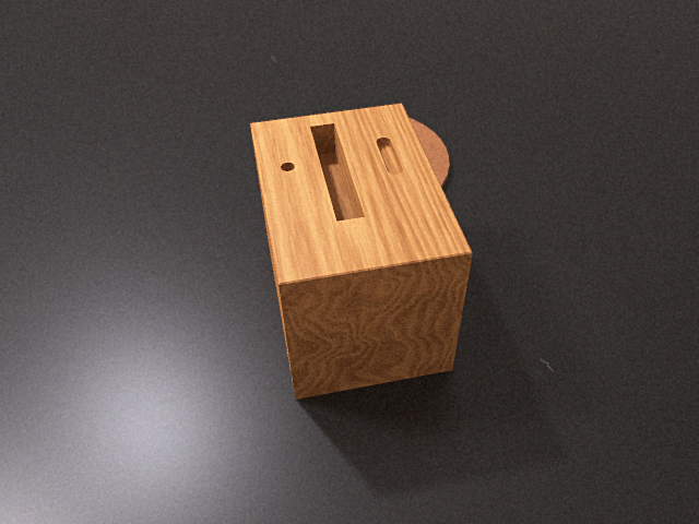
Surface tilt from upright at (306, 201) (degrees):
90
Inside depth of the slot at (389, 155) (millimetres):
4
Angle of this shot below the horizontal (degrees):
47
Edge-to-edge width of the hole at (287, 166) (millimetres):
6
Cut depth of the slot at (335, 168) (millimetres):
15
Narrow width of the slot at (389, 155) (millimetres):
6
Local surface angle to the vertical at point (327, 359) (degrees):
0
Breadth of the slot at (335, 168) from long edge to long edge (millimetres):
10
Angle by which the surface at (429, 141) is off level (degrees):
0
